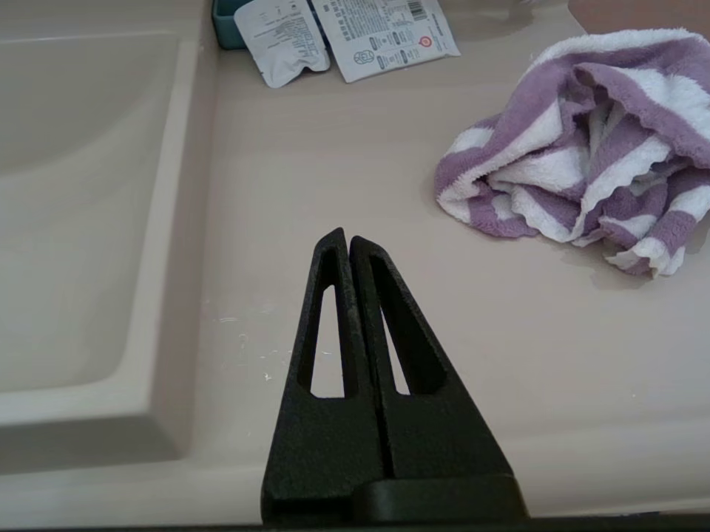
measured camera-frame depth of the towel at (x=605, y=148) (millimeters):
294
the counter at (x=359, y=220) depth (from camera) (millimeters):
316
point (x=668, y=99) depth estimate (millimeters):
281
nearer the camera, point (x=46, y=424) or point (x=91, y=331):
point (x=46, y=424)
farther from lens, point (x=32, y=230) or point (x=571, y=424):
point (x=32, y=230)
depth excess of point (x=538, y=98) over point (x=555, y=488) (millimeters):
70
